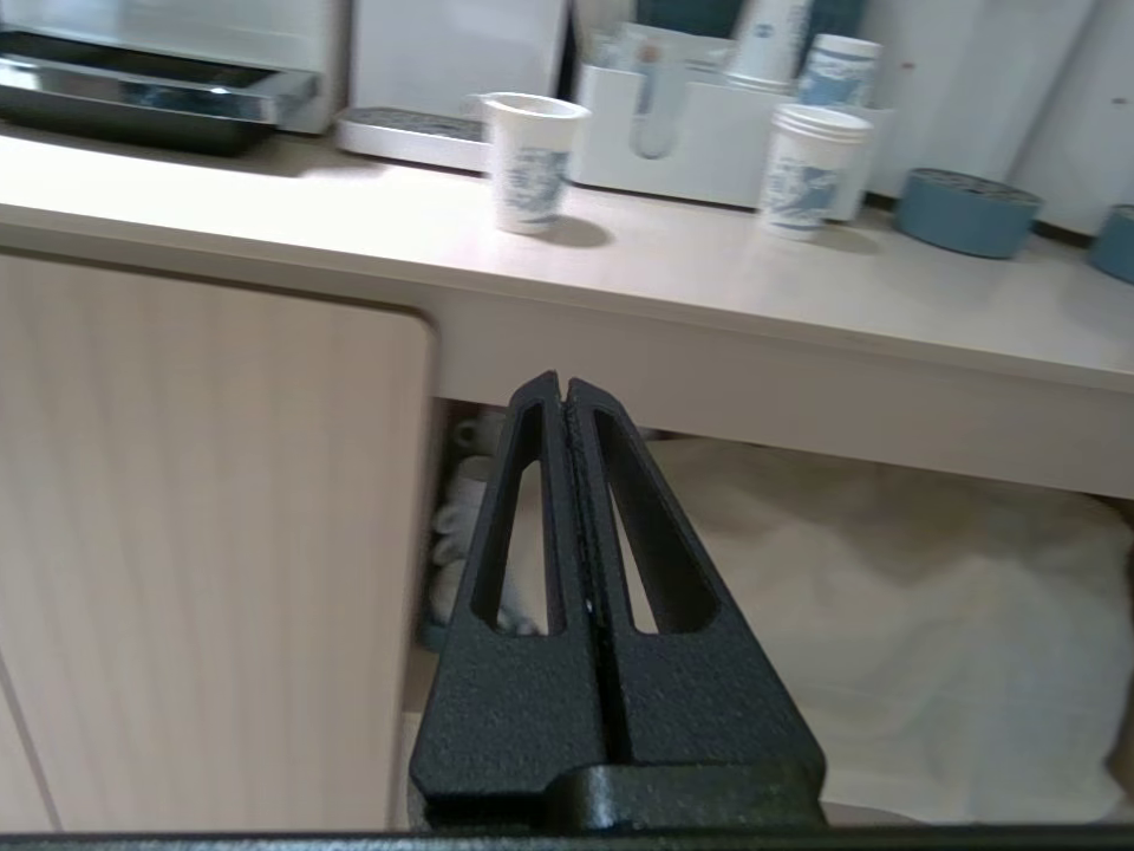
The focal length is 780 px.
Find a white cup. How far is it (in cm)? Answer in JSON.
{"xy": [535, 122], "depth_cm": 53.5}
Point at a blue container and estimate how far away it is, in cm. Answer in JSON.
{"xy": [965, 214], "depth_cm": 70.2}
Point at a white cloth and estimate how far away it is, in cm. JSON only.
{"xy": [929, 586], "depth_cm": 78.6}
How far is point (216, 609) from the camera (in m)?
0.70
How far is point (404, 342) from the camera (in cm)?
54.0
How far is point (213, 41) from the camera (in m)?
0.69
